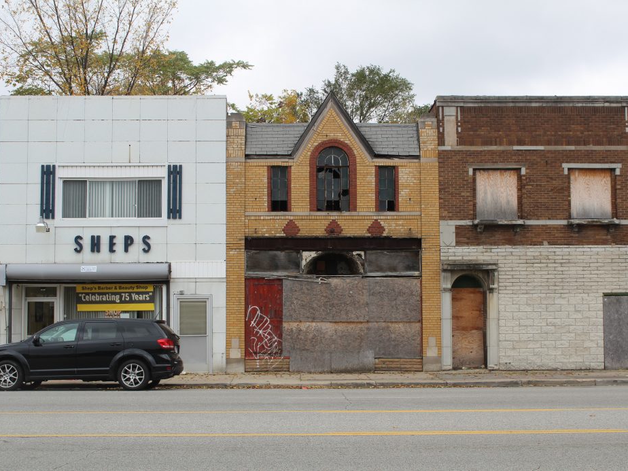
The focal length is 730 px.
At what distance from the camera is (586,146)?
68.1ft

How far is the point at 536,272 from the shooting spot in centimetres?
2049

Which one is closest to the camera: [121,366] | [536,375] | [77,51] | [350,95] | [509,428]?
[509,428]

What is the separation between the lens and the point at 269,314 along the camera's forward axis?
20264 mm

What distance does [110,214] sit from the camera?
20557mm

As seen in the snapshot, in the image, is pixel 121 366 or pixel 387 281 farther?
pixel 387 281

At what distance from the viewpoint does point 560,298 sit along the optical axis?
20.5 meters

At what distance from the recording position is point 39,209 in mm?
20243

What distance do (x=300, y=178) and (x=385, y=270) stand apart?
11.6 feet

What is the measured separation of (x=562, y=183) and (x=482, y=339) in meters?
4.97

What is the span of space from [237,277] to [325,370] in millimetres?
3528

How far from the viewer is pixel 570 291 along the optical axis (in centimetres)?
2052

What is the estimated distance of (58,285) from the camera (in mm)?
20400

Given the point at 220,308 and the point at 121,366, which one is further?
the point at 220,308

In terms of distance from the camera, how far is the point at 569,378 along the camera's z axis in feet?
60.3

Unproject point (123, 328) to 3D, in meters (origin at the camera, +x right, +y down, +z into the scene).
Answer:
(-4.23, 2.06, 16.17)

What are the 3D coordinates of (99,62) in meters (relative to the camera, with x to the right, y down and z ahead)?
(-10.02, -8.06, 34.05)

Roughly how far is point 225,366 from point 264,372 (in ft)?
3.57

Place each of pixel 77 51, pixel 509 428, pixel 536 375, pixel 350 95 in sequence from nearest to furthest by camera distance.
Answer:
pixel 509 428, pixel 536 375, pixel 77 51, pixel 350 95

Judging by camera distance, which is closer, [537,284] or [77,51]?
[537,284]

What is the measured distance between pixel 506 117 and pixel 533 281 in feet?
15.4

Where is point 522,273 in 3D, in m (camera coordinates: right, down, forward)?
(5.85, 1.07, 20.47)

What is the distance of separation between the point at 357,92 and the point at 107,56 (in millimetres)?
14653
